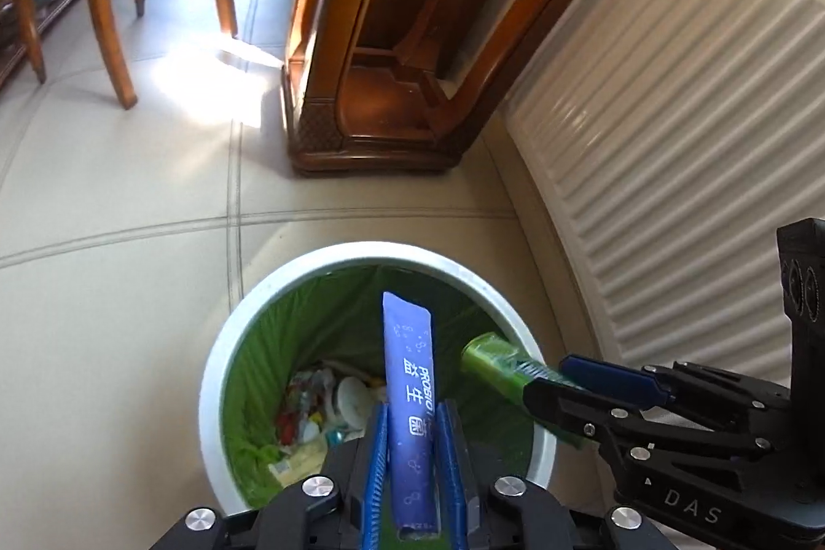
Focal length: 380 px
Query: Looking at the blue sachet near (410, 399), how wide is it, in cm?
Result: 1.5 cm
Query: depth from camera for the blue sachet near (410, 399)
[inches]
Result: 4.6 in
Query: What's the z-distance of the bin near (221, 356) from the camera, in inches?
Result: 8.2 in
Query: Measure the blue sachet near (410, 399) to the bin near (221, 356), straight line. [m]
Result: 0.145 m
